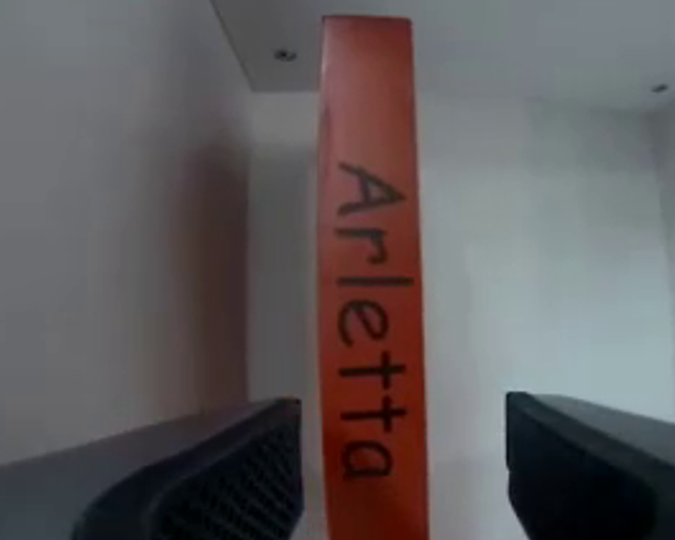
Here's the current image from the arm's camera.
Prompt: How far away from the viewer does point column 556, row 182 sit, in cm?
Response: Roughly 28 cm.

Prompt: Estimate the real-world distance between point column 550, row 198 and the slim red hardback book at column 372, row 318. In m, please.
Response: About 0.25 m, straight-line.

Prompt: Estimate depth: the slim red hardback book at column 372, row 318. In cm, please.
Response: That's 12 cm.

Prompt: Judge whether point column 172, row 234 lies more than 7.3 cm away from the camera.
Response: yes

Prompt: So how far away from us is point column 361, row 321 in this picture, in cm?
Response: I'd estimate 12 cm.

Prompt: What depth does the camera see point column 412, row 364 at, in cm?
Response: 12 cm or so.

